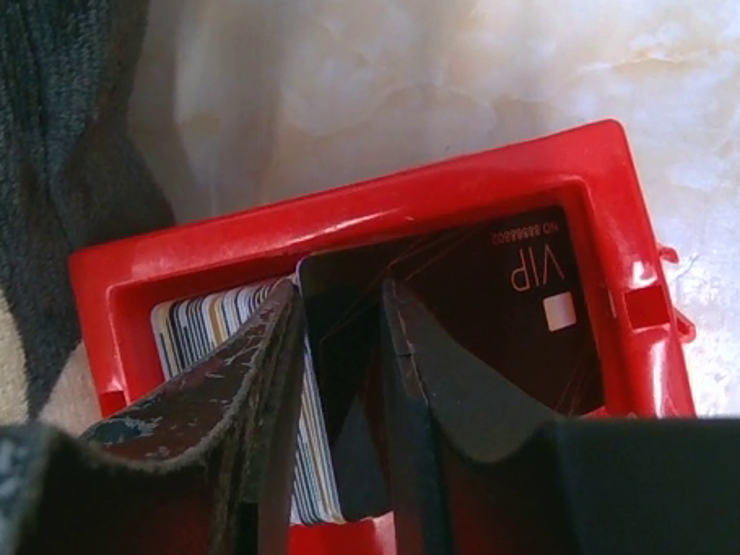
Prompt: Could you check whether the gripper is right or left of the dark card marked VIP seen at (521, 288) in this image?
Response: left

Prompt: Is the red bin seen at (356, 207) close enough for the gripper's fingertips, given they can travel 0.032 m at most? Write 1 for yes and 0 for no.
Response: 1

